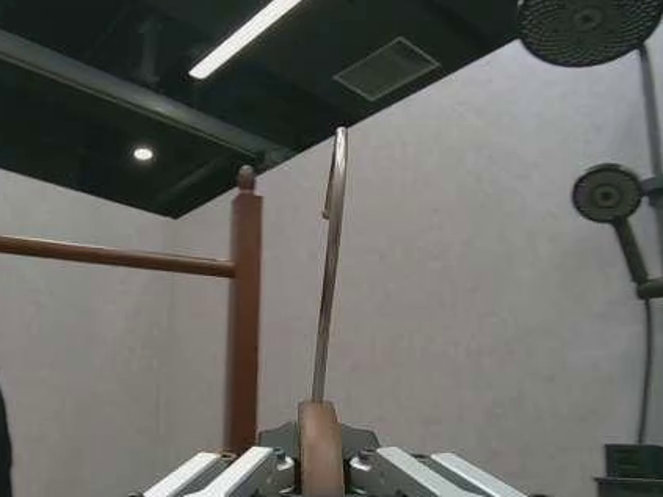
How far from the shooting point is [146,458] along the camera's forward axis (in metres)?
2.461

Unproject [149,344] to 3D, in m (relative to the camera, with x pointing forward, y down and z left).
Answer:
(2.608, 0.418, 0.795)

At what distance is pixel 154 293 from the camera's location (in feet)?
8.817

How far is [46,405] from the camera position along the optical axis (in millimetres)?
2243

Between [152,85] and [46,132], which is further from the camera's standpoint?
[46,132]

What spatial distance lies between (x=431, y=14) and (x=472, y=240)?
2756 millimetres

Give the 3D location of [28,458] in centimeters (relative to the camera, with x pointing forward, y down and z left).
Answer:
(215.2, 78.4, 113.1)

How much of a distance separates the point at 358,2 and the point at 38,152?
341.5 centimetres

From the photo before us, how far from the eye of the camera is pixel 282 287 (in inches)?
83.50

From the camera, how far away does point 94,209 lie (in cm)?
255.8

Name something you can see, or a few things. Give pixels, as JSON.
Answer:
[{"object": "metal hook", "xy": [329, 272]}]

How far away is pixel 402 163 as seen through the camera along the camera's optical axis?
183.6 centimetres

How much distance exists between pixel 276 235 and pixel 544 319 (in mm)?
1089

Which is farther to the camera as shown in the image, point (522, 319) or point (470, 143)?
point (470, 143)

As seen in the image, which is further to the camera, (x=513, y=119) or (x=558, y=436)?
(x=513, y=119)

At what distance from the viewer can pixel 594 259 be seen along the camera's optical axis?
1346 mm

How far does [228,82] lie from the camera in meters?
5.126

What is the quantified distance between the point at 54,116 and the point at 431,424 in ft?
17.653
